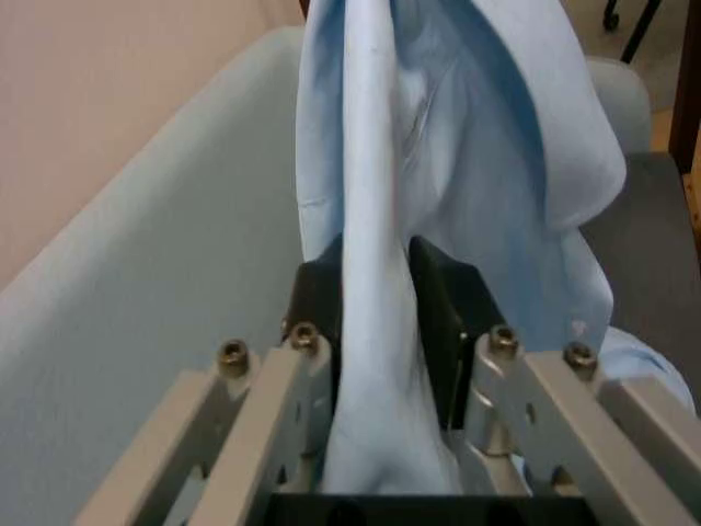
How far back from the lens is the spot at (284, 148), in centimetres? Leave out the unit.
71.2

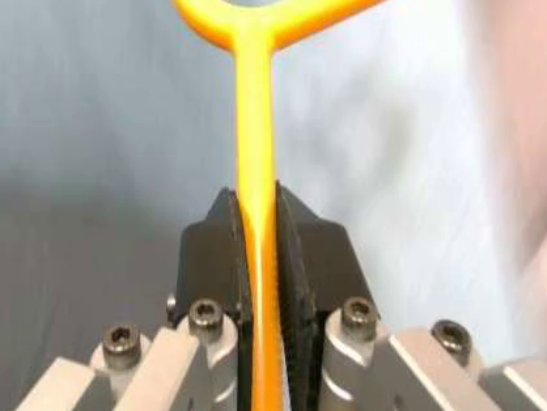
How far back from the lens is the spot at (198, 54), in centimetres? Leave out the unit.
42.7

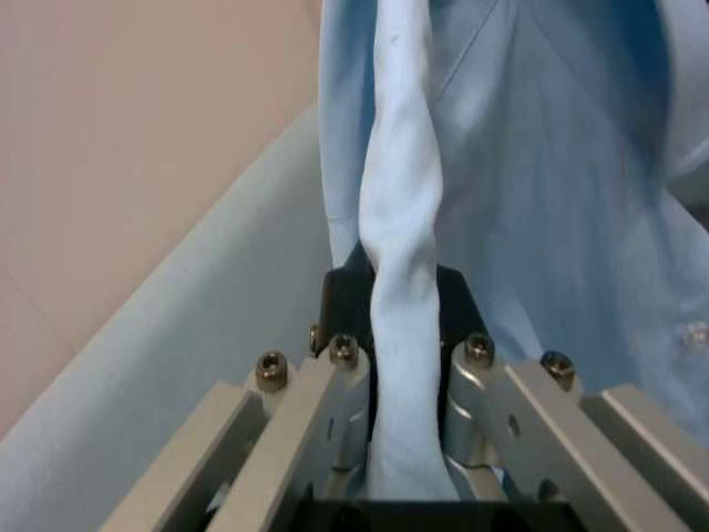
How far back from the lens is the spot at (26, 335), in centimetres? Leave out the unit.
42.2

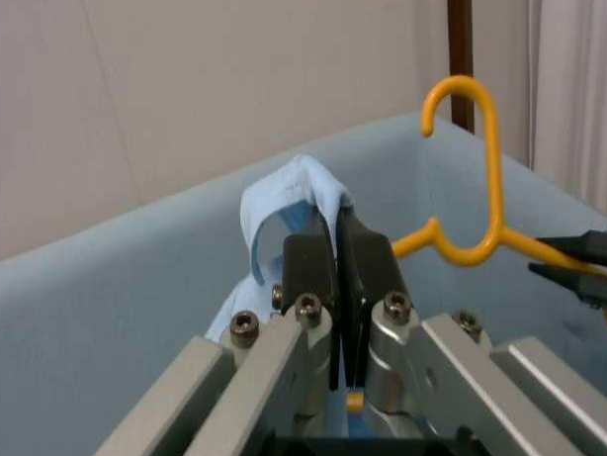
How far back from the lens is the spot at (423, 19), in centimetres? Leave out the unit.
79.3

